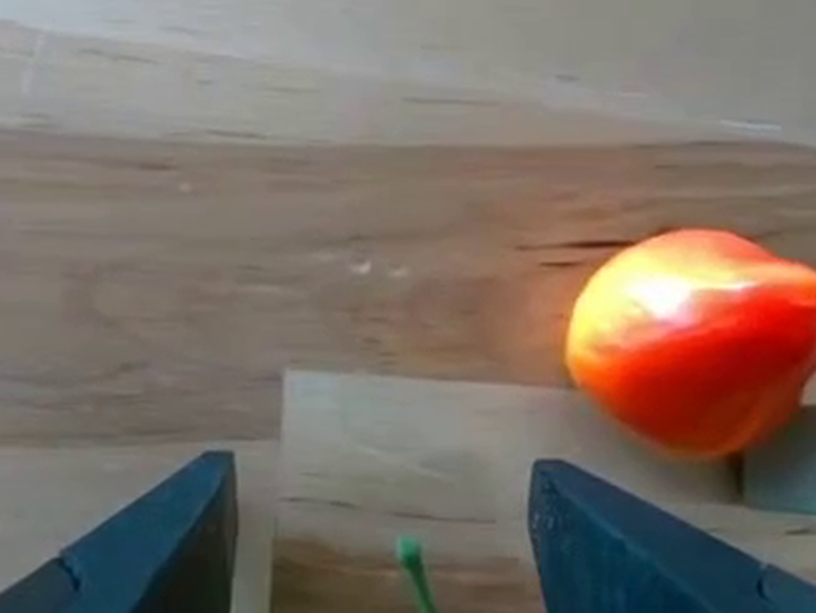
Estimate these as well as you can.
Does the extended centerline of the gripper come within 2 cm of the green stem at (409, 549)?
yes

